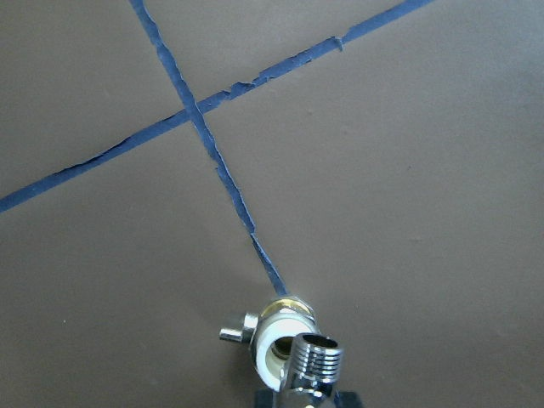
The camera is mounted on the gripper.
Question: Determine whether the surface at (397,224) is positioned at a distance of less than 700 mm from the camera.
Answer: Yep

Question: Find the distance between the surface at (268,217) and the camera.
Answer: Around 302 mm

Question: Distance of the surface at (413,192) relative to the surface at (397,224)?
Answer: Around 28 mm

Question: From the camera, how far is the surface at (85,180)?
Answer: Around 303 mm

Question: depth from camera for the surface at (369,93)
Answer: Around 309 mm

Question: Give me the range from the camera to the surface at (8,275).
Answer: Around 297 mm

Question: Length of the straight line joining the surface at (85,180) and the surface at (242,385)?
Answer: Around 196 mm

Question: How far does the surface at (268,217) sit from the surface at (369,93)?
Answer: Around 125 mm

